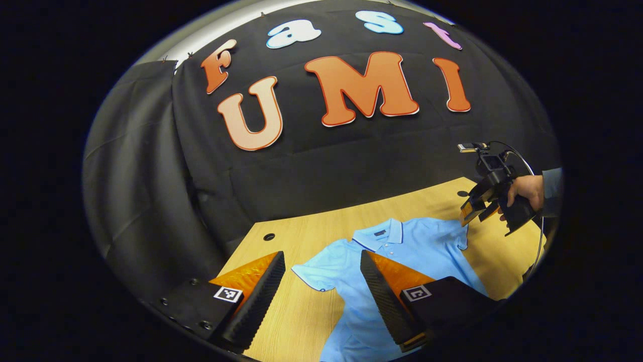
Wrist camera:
shallower of the spot at [209, 243] and the spot at [278, 99] = The spot at [278, 99]
the spot at [304, 134] camera depth = 59.5 cm
the spot at [282, 231] camera depth = 68.4 cm
the spot at [302, 70] z-depth = 46.7 cm
